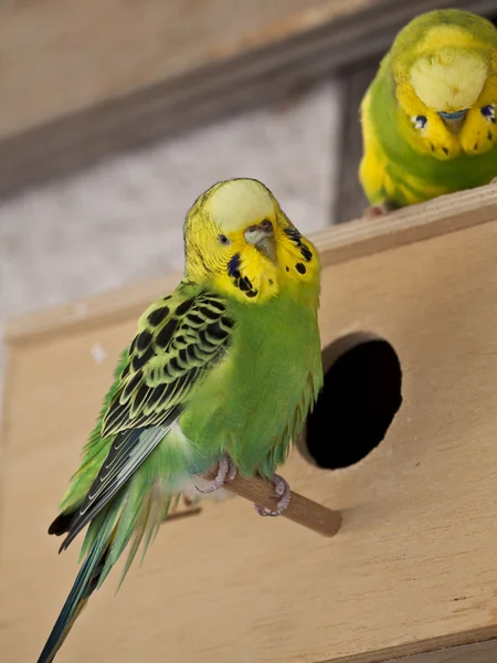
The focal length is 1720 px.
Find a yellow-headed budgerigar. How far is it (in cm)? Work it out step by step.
Position in the image: (201, 381)
Edges: (49, 660), (287, 219)
Size in pixels = √((287 - 49)² + (660 - 219)²) = 501 px
Physical size ≈ 18.5 cm
Distance = focal length × physical size / size in pixels = 1720 × 18.5 / 501 = 63.5 cm
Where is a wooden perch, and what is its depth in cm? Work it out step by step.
Position in the image: (294, 508)
Edges: (209, 474), (339, 526)
Size in pixels = √((339 - 209)² + (526 - 474)²) = 140 px
Physical size ≈ 5.2 cm
Distance = focal length × physical size / size in pixels = 1720 × 5.2 / 140 = 63.9 cm
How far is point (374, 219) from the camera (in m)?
0.687
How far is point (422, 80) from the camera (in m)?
0.685
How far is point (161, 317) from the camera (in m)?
0.645
